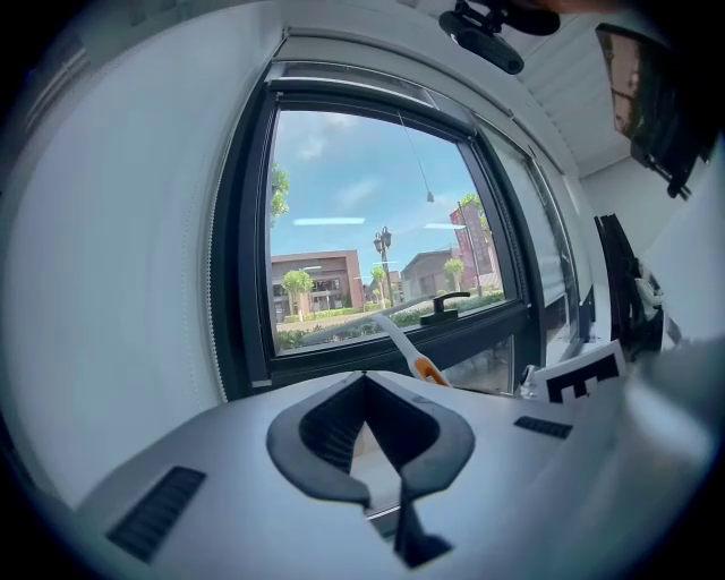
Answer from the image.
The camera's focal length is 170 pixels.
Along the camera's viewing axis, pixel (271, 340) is 276 millimeters out.
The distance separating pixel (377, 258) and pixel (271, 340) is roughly 309 millimeters.
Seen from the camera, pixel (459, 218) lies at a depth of 553 millimeters.
